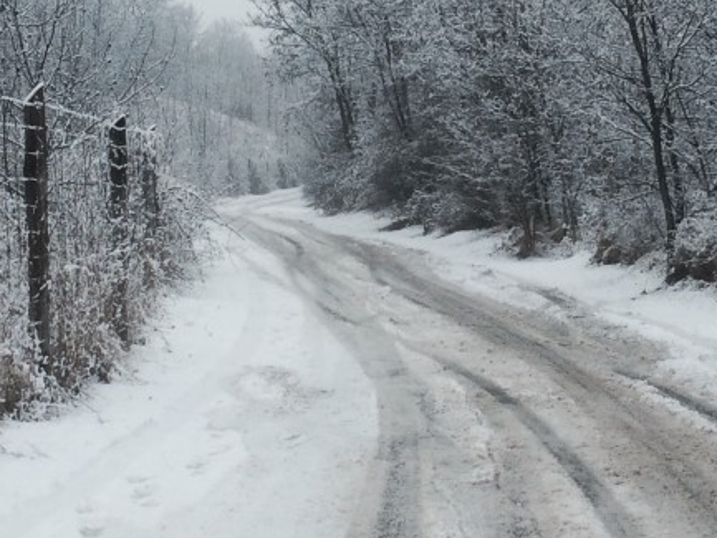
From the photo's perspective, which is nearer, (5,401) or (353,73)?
(5,401)

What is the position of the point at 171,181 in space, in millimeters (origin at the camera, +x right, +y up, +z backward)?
(-3194, 1528, -14635)

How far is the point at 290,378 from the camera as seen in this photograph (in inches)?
337

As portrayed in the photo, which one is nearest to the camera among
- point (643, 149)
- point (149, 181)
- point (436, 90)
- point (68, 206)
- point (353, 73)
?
point (68, 206)

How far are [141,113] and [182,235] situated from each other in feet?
11.2

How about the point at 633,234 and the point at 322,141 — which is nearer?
the point at 633,234

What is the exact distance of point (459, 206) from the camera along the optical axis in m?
24.0

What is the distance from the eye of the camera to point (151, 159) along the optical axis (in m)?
10.9

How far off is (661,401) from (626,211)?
32.5ft

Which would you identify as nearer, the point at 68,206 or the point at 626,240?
the point at 68,206

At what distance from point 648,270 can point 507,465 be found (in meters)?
9.42

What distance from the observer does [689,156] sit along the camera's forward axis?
1479 centimetres

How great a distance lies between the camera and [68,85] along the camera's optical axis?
13.2 meters

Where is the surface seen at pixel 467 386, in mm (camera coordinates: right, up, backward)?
(1016, -1071, -7855)

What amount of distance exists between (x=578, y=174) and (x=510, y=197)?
1894 millimetres

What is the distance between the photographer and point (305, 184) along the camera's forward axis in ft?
147

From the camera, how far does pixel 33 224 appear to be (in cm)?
691

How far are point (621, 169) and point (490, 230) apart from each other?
496cm

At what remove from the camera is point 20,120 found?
7.77 m

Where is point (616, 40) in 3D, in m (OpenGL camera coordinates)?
(4.86, 4.29, -15.21)

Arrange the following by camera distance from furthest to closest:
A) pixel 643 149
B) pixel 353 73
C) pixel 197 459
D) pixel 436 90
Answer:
pixel 353 73 > pixel 436 90 > pixel 643 149 > pixel 197 459

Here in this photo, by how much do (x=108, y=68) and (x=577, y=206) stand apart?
1112 centimetres

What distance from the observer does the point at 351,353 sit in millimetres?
9647
